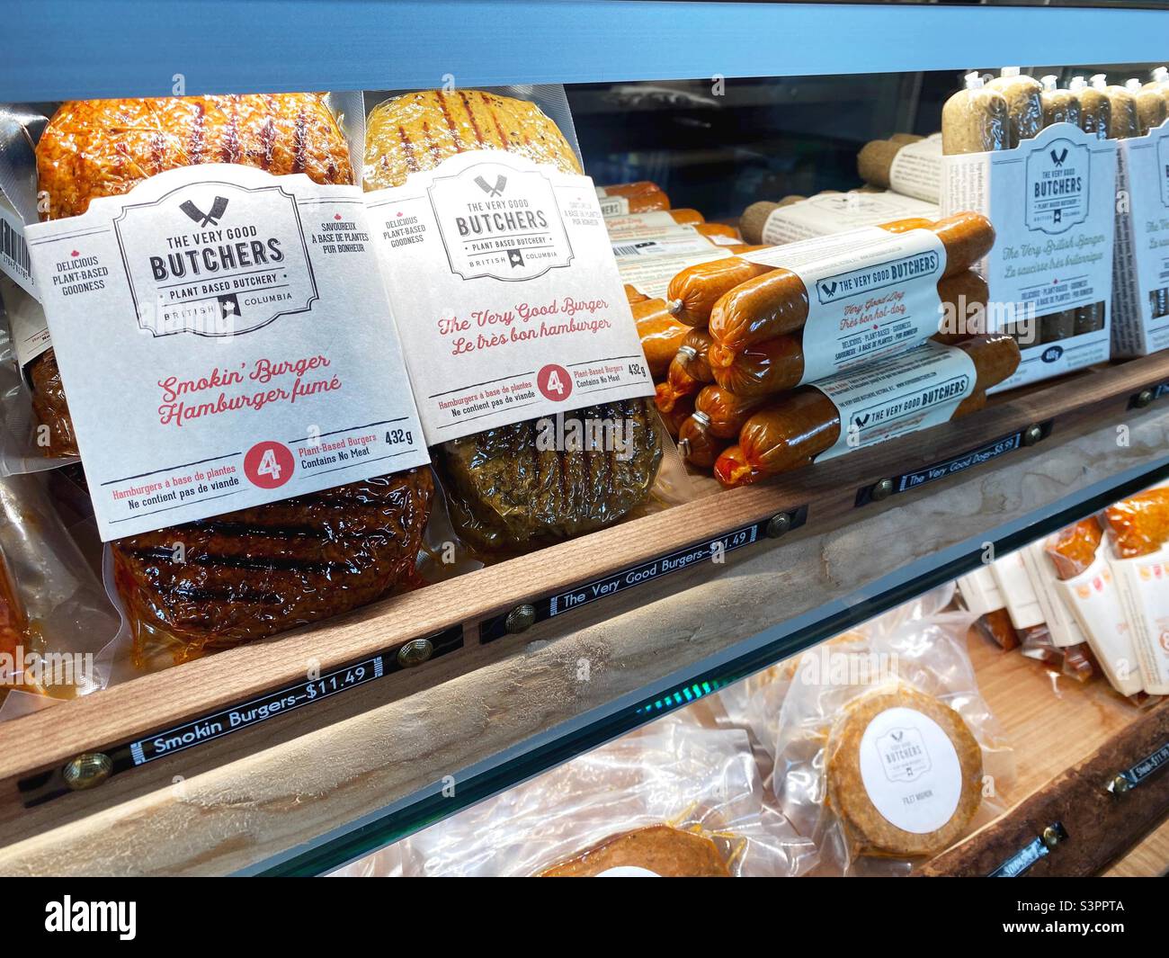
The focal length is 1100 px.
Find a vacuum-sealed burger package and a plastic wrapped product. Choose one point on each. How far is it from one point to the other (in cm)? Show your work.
Vacuum-sealed burger package: at (225, 361), depth ≈ 37.3 cm
Plastic wrapped product: at (525, 452), depth ≈ 43.7 cm
Difference across the image ≈ 10.3 cm
Depth difference = 43.7 − 37.3 = 6.4 cm
Total distance = √(difference across the image² + depth difference²) = √(10.3² + 6.4²) = 12.1 cm
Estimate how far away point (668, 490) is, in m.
0.481
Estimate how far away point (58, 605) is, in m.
0.401
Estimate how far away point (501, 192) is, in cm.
44.2
